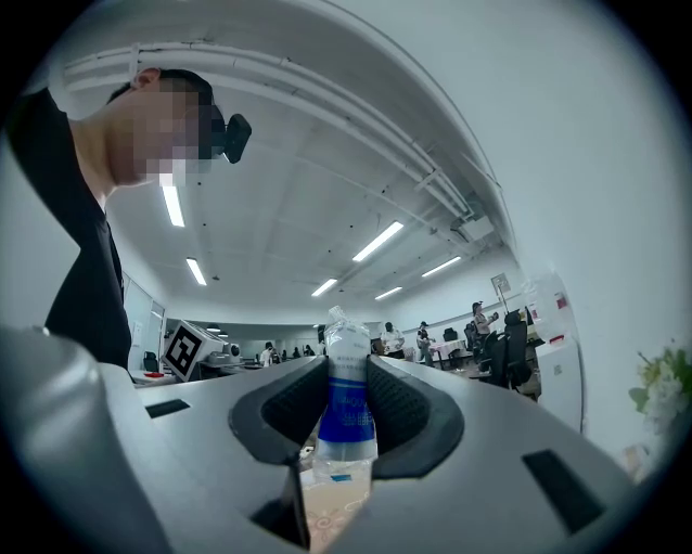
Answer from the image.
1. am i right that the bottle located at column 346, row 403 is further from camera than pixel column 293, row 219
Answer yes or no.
no
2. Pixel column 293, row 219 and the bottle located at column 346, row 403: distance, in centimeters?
355.6 cm
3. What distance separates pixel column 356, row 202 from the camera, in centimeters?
298.3 cm
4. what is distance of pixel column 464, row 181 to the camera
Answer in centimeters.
236.6 cm
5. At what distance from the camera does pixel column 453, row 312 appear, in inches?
191.8 in
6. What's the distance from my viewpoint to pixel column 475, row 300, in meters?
4.357 m
